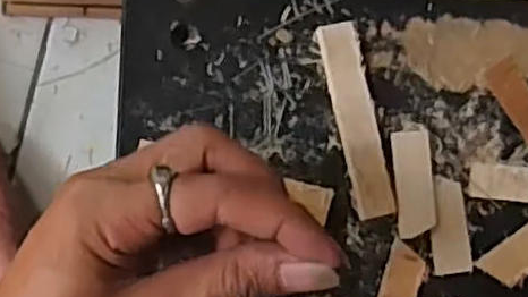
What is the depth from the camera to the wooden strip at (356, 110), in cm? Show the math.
Edges: (333, 24), (378, 219)
True size across the view: about 10.0 cm
Size in the image = sqrt((378 - 333)^2 + (219 - 24)^2) = 200 px
Focal length: about 770 px
Depth = focal length * true size / size in the image = 770 * 10.0 / 200 = 38.5 cm
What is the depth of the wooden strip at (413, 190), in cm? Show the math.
Edges: (410, 129), (419, 237)
True size across the view: about 5.5 cm
Size in the image = sqrt((419 - 410)^2 + (237 - 129)^2) = 108 px
Depth = focal length * true size / size in the image = 770 * 5.5 / 108 = 39.2 cm
